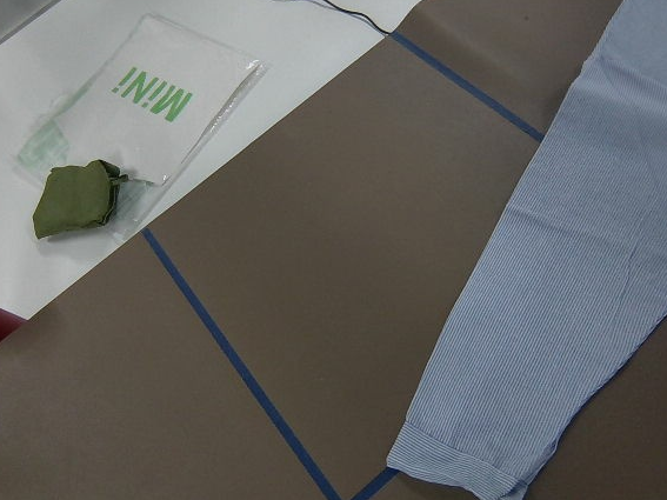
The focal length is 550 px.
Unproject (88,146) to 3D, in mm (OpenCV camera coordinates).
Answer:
(-395, -167, 893)

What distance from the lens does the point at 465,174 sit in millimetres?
593

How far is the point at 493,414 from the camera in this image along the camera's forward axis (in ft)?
1.563

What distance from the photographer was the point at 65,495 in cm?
54.3

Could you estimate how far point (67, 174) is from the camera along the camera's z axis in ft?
2.721

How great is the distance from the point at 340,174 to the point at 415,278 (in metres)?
0.157

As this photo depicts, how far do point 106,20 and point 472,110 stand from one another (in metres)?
0.753

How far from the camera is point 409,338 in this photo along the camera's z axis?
53.0 cm

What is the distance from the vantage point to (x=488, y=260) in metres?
0.545

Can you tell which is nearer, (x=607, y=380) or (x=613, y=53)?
(x=607, y=380)

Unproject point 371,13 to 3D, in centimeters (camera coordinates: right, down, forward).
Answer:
(6.0, -37.8, 88.1)

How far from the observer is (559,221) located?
0.544 m

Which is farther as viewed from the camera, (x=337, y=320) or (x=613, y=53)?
(x=613, y=53)

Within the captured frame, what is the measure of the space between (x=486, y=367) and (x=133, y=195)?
1.902 feet

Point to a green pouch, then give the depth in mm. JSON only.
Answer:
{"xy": [77, 200], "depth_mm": 798}

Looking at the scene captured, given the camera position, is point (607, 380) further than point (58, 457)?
No

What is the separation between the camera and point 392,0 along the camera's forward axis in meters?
0.883

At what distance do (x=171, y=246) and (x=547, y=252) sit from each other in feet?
1.361

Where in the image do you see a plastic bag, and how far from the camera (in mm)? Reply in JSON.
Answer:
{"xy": [142, 99], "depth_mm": 912}
